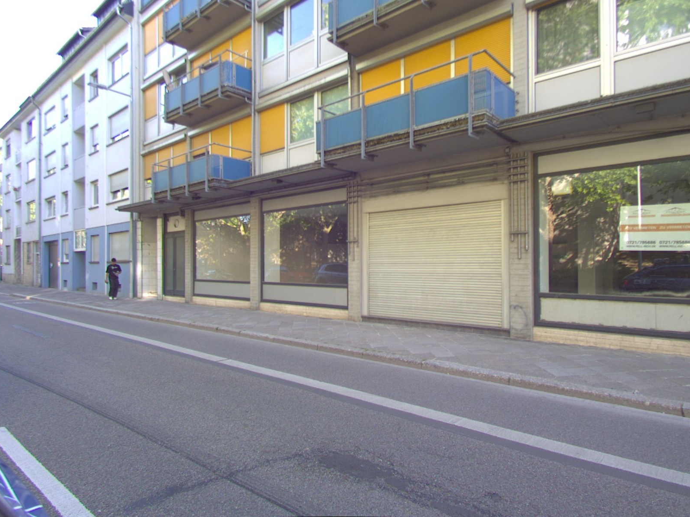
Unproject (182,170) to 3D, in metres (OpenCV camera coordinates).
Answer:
(-5.05, -2.67, 13.33)

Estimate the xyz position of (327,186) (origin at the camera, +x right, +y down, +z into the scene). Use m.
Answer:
(-0.47, -1.82, 11.22)

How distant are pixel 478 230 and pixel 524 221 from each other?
92cm

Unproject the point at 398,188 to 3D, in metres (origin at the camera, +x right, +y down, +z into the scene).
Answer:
(1.22, -1.57, 9.83)

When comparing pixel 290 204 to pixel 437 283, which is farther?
pixel 290 204

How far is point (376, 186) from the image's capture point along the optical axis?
33.4 ft

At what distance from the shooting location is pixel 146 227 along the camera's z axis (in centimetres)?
1849

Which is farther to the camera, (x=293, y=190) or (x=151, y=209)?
(x=151, y=209)

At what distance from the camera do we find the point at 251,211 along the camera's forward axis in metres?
13.2

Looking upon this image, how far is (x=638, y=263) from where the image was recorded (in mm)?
17821

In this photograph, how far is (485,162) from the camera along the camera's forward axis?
8343 mm

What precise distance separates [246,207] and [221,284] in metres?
2.85

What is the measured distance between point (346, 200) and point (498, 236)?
13.1 feet

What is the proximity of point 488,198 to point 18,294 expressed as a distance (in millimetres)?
28533

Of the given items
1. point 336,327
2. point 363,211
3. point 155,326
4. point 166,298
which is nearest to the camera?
point 336,327

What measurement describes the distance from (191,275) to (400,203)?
365 inches

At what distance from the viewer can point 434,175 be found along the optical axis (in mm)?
9227

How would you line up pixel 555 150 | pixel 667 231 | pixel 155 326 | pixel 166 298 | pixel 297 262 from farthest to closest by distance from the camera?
pixel 297 262
pixel 166 298
pixel 155 326
pixel 555 150
pixel 667 231

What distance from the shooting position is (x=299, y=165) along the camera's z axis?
12.0 m

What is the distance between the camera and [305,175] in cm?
1085

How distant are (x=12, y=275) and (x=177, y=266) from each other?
26762 millimetres

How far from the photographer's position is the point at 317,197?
11545 millimetres

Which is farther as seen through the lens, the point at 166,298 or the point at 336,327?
the point at 166,298
